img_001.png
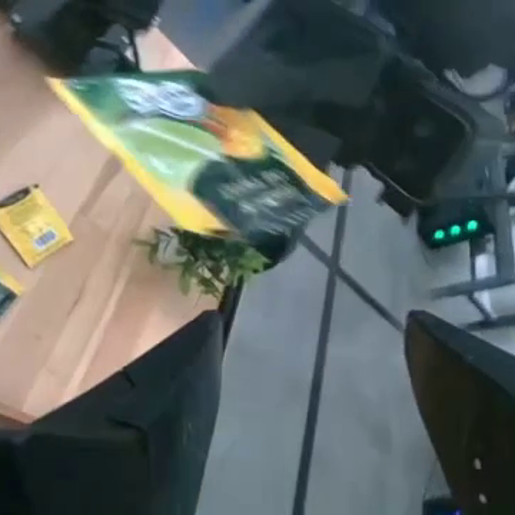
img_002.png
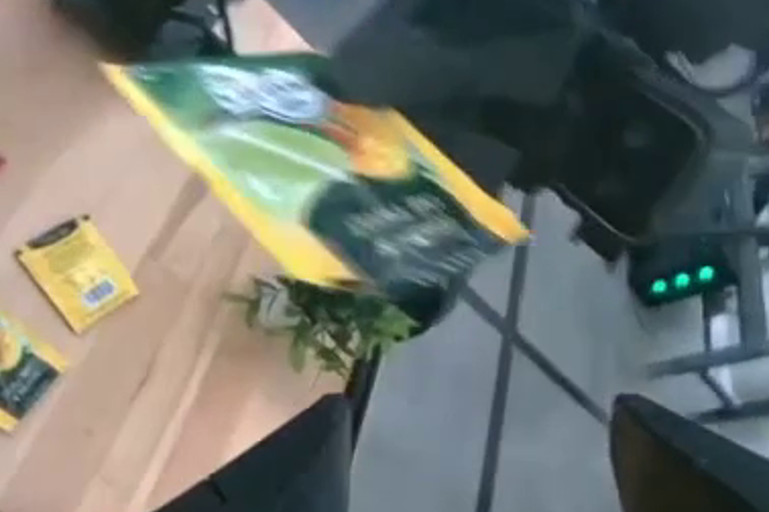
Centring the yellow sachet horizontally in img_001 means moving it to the right.
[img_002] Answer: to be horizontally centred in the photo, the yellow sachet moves right.
